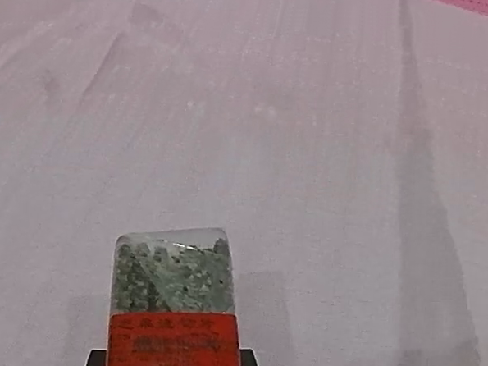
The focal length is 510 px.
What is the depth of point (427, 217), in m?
0.15
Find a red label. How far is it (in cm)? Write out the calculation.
Position in the image: (157, 352)
Endpoints: (108, 354), (239, 355)
Size in pixels = √((239 - 108)² + (355 - 354)²) = 131 px
Real size ≈ 2.6 cm
Depth = focal length × real size / size in pixels = 510 × 2.6 / 131 = 10.1 cm
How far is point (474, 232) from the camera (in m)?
0.14
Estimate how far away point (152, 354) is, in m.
0.10
